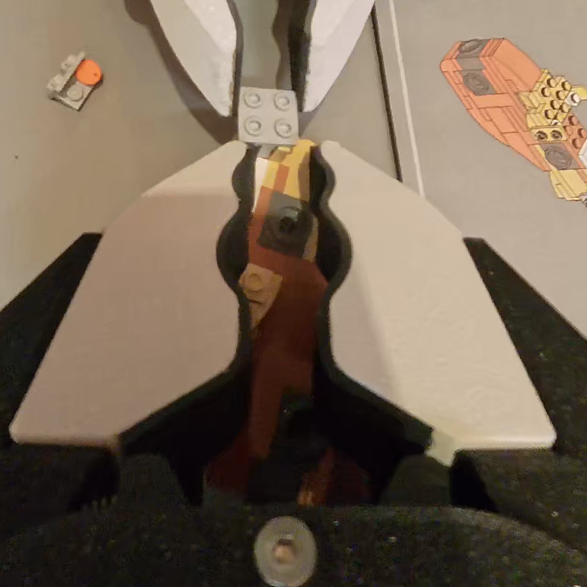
How far away from the viewer does the point at (x=515, y=507) sit?
Answer:
approximately 6.3 cm
How far away from the viewer does the grey plate @ (x=269, y=114) sit?
Answer:
approximately 13.2 cm
How far away from the viewer does the lego model @ (x=281, y=279) sit?
Answer:
approximately 13.1 cm
How far away from the viewer does the point at (x=562, y=465) sit?
Answer:
approximately 6.7 cm
How far away from the viewer does the orange round stud @ (x=91, y=73) sit?
Answer:
approximately 16.1 cm
How far away from the viewer does the point at (x=117, y=121) sit?
Answer:
approximately 16.6 cm
